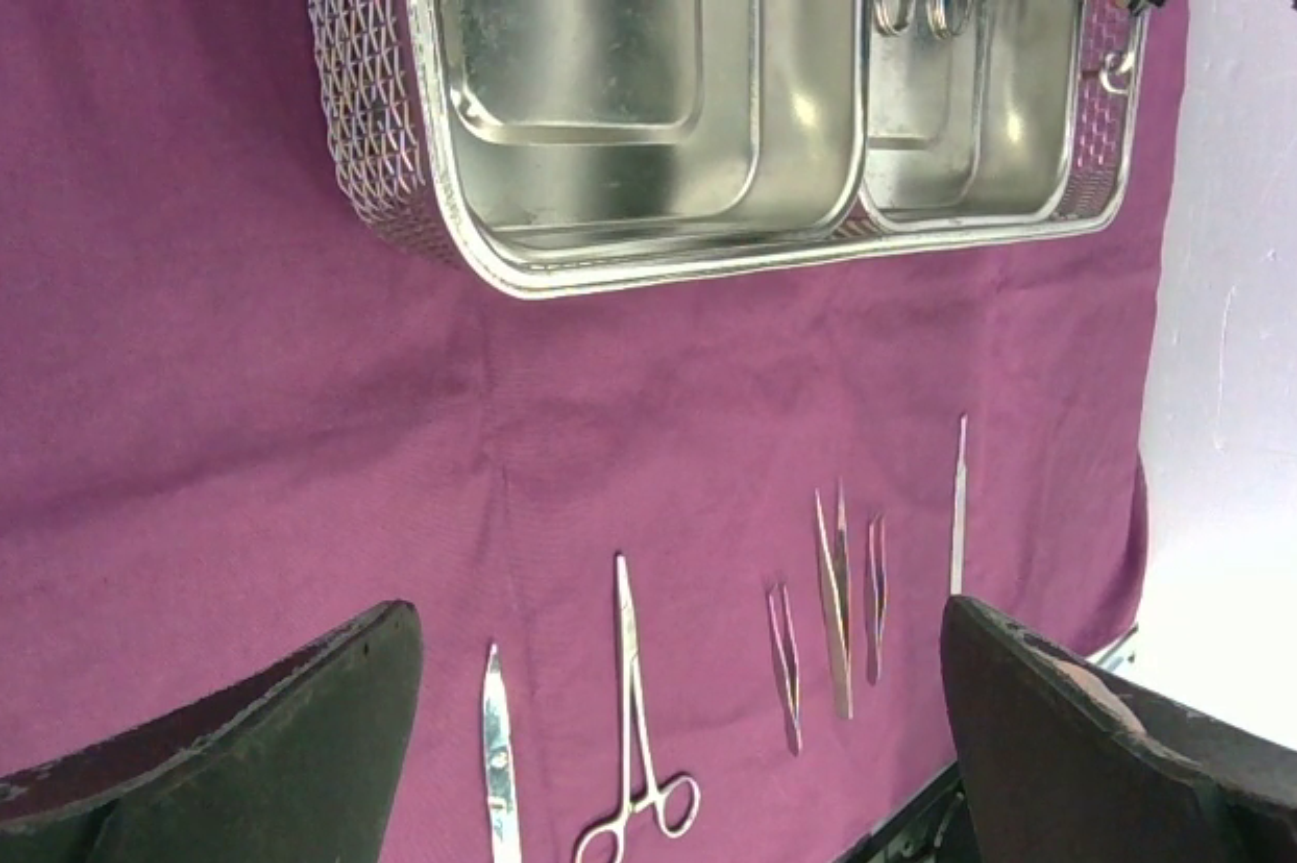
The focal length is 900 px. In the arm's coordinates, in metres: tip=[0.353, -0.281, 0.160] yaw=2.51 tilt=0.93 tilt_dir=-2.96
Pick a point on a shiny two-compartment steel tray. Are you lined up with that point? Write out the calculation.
Shiny two-compartment steel tray: at (591, 144)
Where the gripper would land if it went straight down: (327, 474)
Gap right in the picture: about 0.087 m
Gap up in the picture: about 0.091 m
Picture right, in the arm's axes = (cos(yaw), sin(yaw)) = (cos(2.51), sin(2.51)) = (-0.807, 0.590)
Picture up, in the arm's axes = (-sin(yaw), cos(yaw)) = (-0.590, -0.807)
Move = gap right * picture right + gap up * picture up = 0.087 * (-0.807, 0.590) + 0.091 * (-0.590, -0.807) = (-0.124, -0.022) m
New position = tip + move = (0.353, -0.281) + (-0.124, -0.022) = (0.229, -0.303) m
Length of the move = sqrt((-0.124)^2 + (-0.022)^2) = 0.126 m
Lined up (within 0.02 m)? 0.126 >= 0.02, so no
